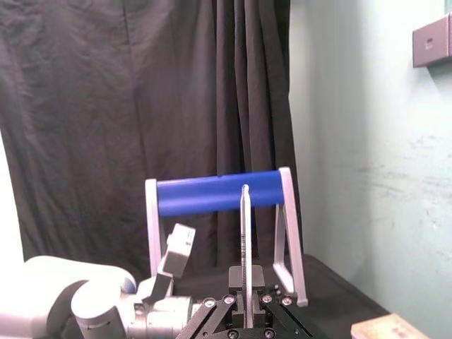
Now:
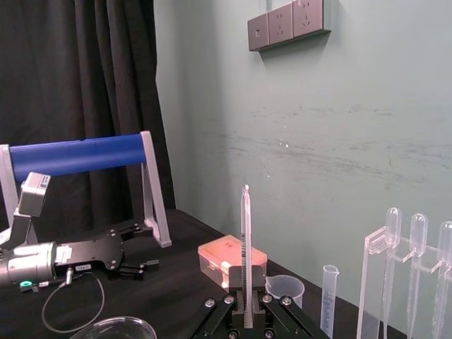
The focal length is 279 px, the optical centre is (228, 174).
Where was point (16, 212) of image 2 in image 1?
[160, 270]
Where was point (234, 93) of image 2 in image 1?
[385, 120]
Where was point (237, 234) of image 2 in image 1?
[378, 291]
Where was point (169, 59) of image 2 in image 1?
[301, 86]
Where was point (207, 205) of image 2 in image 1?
[337, 247]
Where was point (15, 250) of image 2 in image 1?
[154, 304]
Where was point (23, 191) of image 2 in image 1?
[169, 249]
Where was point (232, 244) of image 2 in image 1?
[403, 331]
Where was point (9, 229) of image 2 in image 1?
[151, 282]
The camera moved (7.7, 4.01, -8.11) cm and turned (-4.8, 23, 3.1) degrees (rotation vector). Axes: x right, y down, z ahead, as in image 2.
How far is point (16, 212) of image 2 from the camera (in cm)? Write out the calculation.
In image 1: (160, 270)
Lens distortion: small
Corrected for the turn = (160, 270) rotated by (4.8, -23, -3.1) degrees = (31, 268)
Disparity in y = 268 - 212 = 56 px
Pixels from centre = 268 - 174 = 94 px
Depth = (focal length * move down - pixels from centre * move ahead) / disparity = (279 * 4.01 - 94 * (-8.11)) / 56 = (1118.79 - (-762.34)) / 56 = 1881.13 / 56 = 33.6 cm
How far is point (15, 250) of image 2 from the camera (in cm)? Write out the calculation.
In image 1: (154, 304)
Lens distortion: small
Corrected for the turn = (154, 304) rotated by (4.8, -23, -3.1) degrees = (26, 308)
Disparity in y = 308 - 250 = 58 px
Pixels from centre = 308 - 174 = 134 px
Depth = (focal length * move down - pixels from centre * move ahead) / disparity = (279 * 4.01 - 134 * (-8.11)) / 58 = (1118.79 - (-1086.74)) / 58 = 2205.53 / 58 = 38.0 cm
